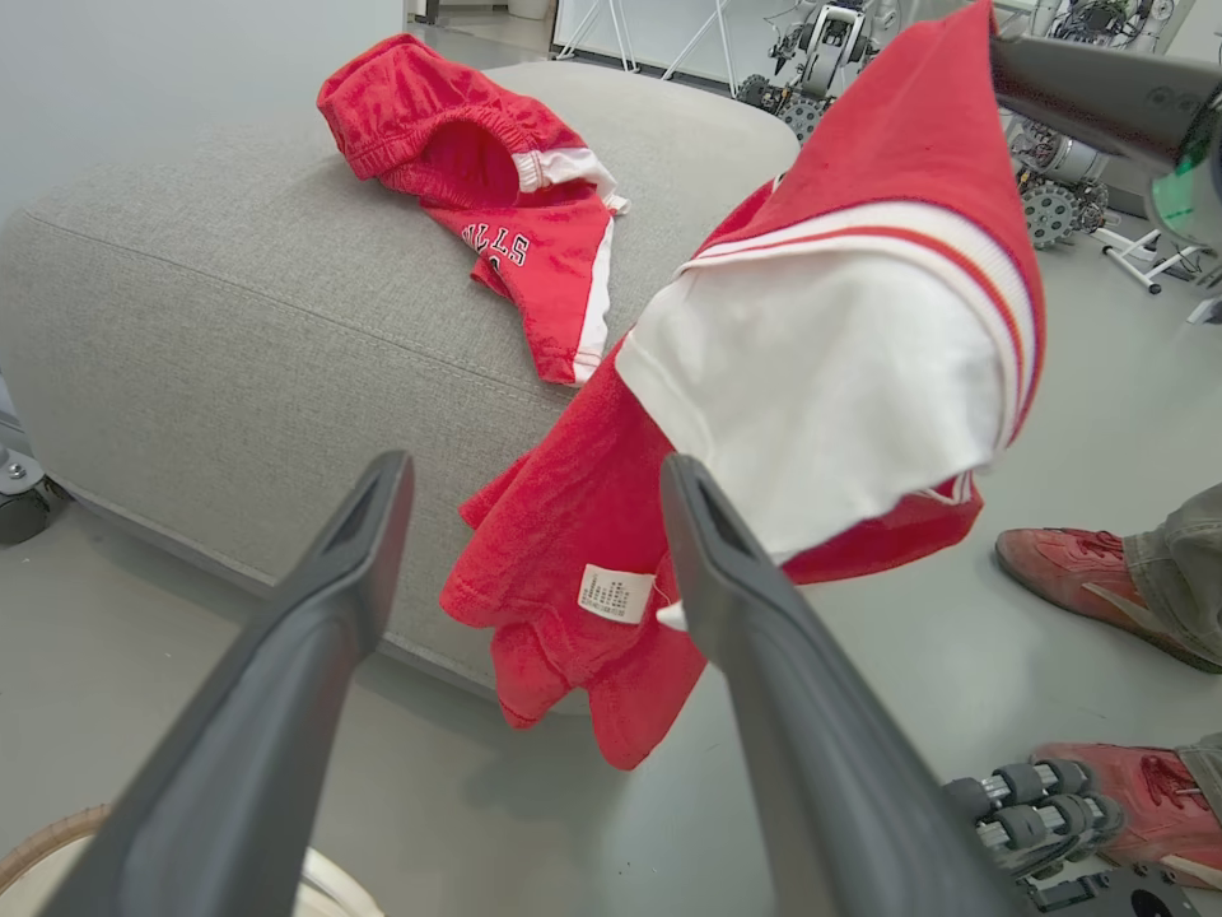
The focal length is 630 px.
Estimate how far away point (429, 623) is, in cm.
41.1
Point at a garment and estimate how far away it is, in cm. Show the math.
Position in the image: (458, 142)
Endpoints: (453, 232), (568, 127)
Size in pixels = √((568 - 453)² + (232 - 127)²) = 156 px
True size ≈ 9.6 cm
Distance = focal length × true size / size in pixels = 630 × 9.6 / 156 = 38.8 cm
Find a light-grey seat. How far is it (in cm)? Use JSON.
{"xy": [248, 329], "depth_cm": 36.2}
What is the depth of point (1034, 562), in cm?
73.3
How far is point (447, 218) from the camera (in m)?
0.389
